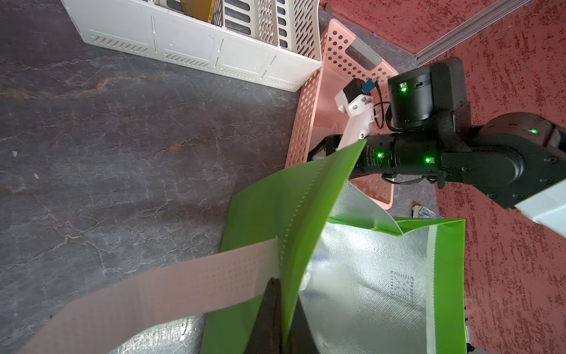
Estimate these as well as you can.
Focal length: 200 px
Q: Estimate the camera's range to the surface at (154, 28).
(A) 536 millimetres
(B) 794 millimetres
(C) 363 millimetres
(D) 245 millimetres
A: (D)
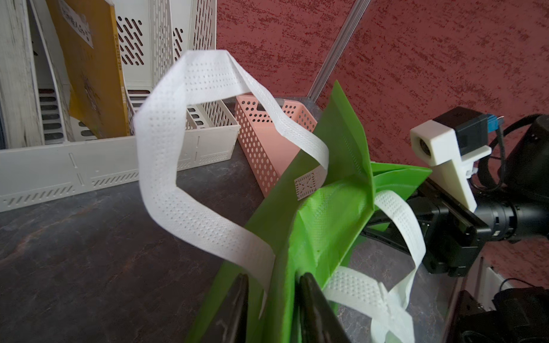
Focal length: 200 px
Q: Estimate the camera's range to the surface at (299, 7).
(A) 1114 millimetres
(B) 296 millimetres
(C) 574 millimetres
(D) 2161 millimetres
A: (C)
